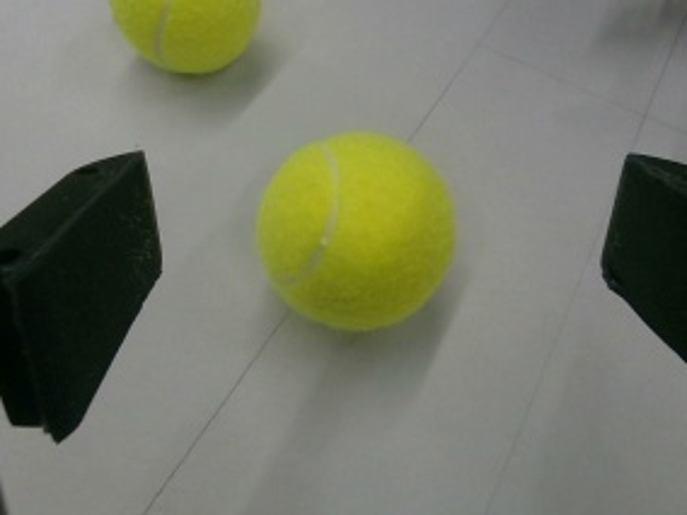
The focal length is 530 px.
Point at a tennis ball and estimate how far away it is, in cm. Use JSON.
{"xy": [356, 213], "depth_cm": 15.1}
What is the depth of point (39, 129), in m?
0.24
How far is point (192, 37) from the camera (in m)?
0.22
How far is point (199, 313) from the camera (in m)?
0.20
